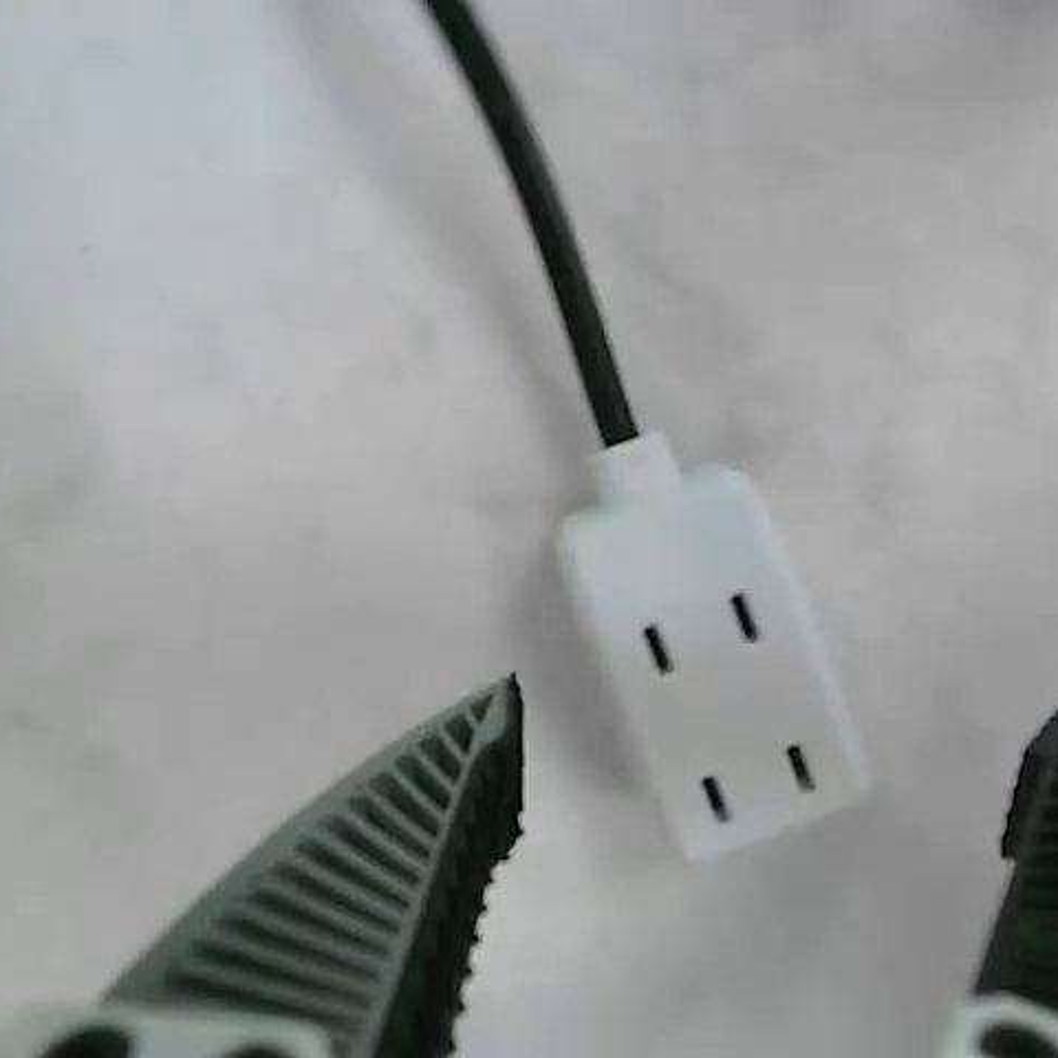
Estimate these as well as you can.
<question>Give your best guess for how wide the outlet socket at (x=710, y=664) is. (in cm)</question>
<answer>Side to side, the width of the outlet socket at (x=710, y=664) is about 2.9 centimetres.</answer>
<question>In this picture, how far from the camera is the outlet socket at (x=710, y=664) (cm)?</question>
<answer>From the viewpoint of this photo, the outlet socket at (x=710, y=664) is 13.5 centimetres away.</answer>
